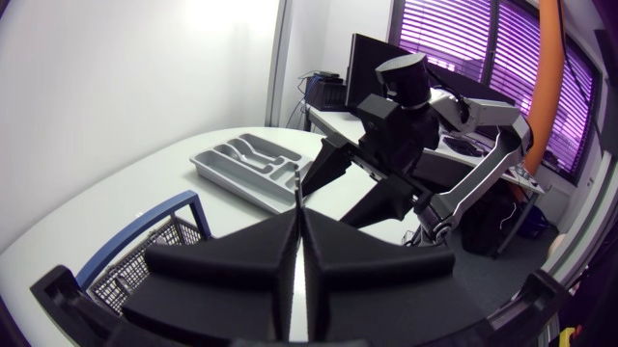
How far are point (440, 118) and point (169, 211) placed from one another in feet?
1.162

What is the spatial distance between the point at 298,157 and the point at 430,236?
0.501m

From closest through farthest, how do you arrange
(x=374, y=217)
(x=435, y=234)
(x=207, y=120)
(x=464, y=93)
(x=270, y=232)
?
(x=270, y=232)
(x=374, y=217)
(x=435, y=234)
(x=207, y=120)
(x=464, y=93)

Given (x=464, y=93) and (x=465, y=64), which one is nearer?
(x=464, y=93)

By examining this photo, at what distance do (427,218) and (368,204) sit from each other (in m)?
0.258

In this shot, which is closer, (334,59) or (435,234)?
(435,234)

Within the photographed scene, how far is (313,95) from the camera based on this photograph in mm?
1469

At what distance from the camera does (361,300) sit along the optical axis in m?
0.037

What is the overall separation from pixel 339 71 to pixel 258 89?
46.37 inches

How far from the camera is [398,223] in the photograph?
0.556m

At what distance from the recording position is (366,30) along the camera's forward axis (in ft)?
6.093

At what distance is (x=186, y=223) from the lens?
319mm

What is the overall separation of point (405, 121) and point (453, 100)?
0.095 meters

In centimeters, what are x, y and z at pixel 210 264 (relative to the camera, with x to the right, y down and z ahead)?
(-1.8, 2.2, 3.8)

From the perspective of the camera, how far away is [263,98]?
4.472 feet

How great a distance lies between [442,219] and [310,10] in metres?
1.816

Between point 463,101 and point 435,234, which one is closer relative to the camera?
point 463,101

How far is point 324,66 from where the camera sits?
2.164 m

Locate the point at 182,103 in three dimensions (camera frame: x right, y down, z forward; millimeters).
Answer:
(-486, -224, 800)

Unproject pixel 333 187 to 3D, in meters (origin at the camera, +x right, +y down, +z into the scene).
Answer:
(0.106, 0.095, 0.680)

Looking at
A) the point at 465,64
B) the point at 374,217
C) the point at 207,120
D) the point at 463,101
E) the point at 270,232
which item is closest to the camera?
the point at 270,232

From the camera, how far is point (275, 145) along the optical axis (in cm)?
78.8

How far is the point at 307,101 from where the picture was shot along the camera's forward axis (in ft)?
5.034
